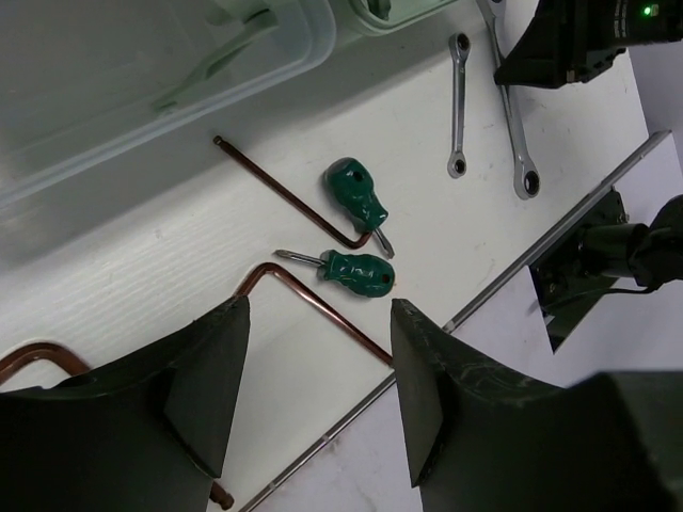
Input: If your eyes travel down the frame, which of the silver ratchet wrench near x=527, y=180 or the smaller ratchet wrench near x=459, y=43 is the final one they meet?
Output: the silver ratchet wrench
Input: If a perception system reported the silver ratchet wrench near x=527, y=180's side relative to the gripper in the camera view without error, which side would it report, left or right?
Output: right
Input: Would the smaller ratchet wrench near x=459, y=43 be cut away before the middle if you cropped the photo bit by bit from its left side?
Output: no
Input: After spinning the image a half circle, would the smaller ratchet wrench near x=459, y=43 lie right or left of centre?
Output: left
